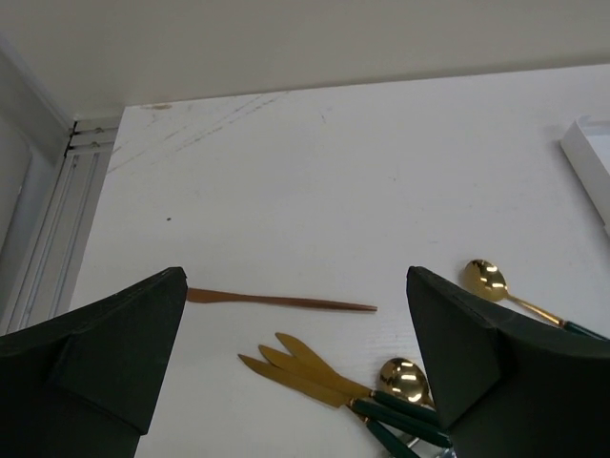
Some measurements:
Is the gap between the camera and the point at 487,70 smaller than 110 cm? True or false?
True
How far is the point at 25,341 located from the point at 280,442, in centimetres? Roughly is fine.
About 29 cm
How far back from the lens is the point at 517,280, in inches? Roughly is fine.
About 15 in
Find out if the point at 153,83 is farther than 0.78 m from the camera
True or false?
False
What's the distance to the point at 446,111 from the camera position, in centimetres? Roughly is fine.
About 51 cm
